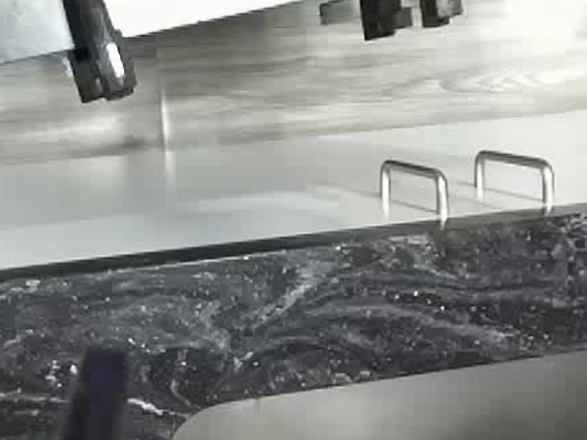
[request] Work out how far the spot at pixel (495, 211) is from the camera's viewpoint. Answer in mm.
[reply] 631 mm
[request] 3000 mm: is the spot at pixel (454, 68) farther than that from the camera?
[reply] no
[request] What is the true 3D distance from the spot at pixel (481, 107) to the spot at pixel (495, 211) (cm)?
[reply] 88.8 cm
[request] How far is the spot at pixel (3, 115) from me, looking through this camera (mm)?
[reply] 1289 mm
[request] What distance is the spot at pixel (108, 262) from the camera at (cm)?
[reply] 53.9 cm
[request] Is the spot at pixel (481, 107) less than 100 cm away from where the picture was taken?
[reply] no
